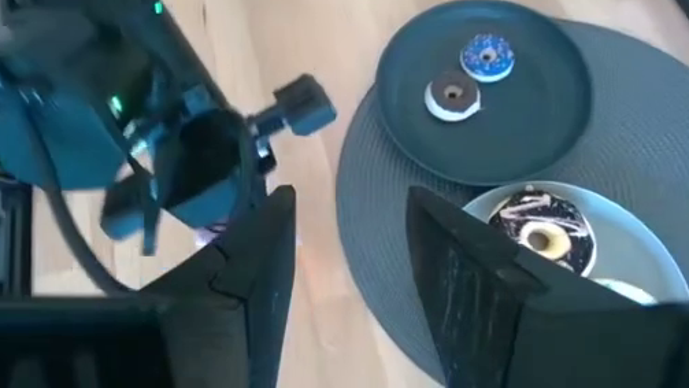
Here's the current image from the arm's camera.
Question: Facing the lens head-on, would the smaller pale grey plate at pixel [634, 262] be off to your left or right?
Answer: Left

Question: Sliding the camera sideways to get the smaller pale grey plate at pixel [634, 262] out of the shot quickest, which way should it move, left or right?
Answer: Left

